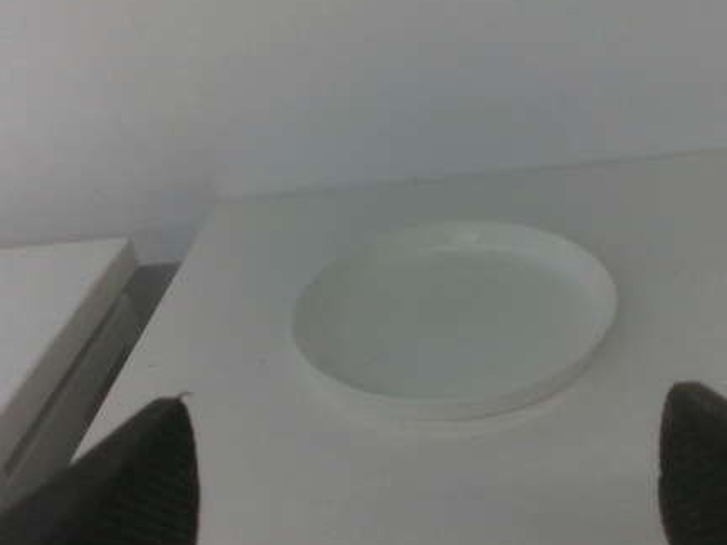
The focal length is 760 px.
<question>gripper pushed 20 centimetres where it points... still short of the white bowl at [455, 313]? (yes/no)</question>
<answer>yes</answer>
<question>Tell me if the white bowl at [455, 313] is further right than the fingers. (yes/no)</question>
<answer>yes</answer>
